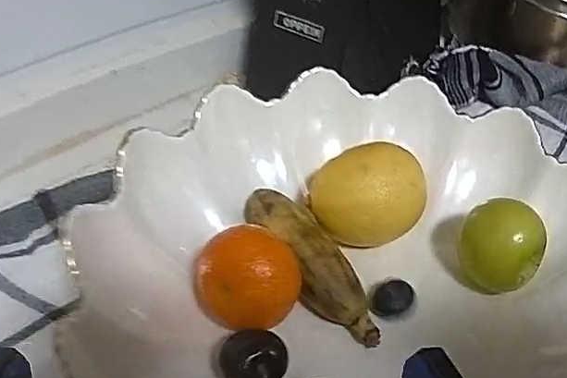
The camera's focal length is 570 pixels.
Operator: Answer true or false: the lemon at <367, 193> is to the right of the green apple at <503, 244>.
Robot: False
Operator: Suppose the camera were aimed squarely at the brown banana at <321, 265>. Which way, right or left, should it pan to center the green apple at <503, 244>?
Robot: Right
